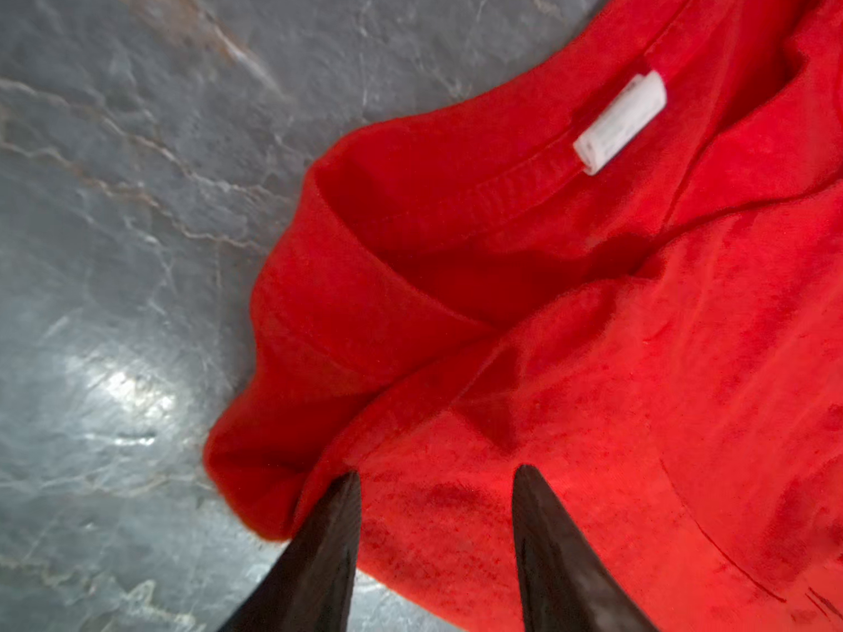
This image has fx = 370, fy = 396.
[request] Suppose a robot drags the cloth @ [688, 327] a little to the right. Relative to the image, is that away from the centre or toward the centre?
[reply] away from the centre
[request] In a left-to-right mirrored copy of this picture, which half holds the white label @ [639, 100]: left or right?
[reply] left
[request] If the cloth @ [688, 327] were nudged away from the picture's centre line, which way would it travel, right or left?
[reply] right
